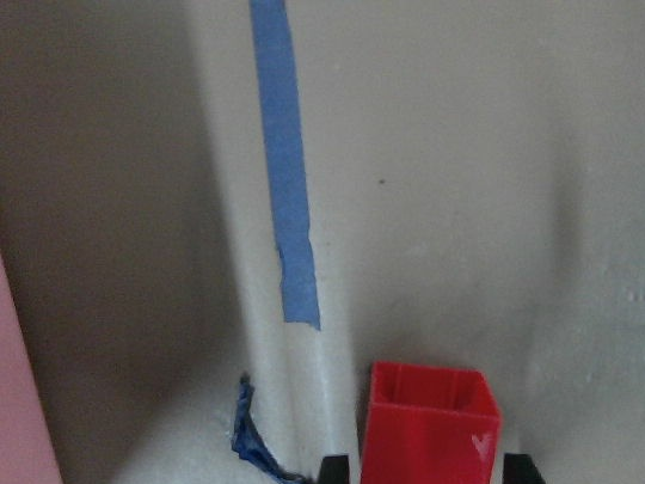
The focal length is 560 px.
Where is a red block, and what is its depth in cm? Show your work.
Location: (434, 418)
Edge pixels: (363, 466), (489, 478)
Apparent size = sqrt((489 - 363)**2 + (478 - 466)**2) = 127 px
Physical size ~ 3.0 cm
Distance = focal length * physical size / apparent size = 560 * 3.0 / 127 = 13.2 cm
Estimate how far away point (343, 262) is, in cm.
15.3
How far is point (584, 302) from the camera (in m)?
0.154
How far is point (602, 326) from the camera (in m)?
0.156
